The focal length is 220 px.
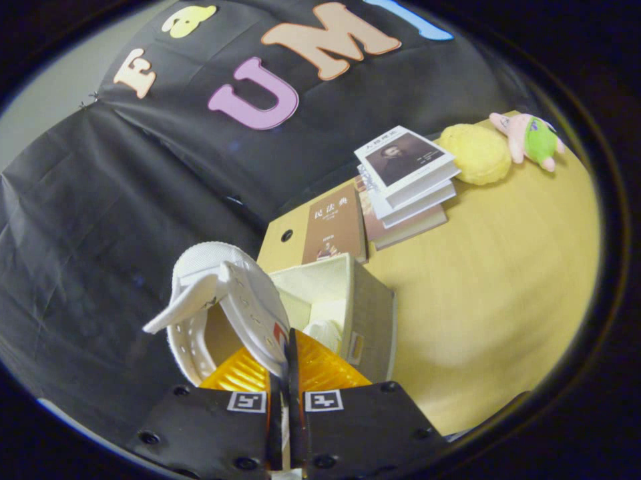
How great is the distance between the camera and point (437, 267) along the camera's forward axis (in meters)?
0.360

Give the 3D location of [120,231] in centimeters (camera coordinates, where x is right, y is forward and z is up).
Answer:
(-74.4, 57.1, 4.8)

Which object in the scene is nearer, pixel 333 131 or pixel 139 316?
pixel 139 316

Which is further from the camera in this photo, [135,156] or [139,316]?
[135,156]

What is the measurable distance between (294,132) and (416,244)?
2.211 feet

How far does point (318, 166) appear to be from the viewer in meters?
0.890

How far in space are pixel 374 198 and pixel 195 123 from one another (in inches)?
33.85

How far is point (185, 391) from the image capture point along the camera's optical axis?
0.053 metres

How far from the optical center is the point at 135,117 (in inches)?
24.64

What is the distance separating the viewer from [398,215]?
419 millimetres

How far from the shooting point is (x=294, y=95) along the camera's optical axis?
24.86 inches

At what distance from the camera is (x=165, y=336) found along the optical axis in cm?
57.0

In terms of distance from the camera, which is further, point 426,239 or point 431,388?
point 426,239

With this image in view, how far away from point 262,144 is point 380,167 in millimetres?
584

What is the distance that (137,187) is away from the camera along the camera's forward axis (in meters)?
0.667

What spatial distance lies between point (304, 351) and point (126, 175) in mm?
1045

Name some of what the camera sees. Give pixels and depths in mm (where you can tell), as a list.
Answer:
- pink plush toy [527, 137]
- storage box [371, 314]: 272 mm
- brown book [334, 227]: 555 mm
- yellow plush [477, 153]
- wooden table [494, 300]
- white shoe [228, 300]

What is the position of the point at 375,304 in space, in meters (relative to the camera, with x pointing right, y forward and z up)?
(0.081, 0.292, -0.102)
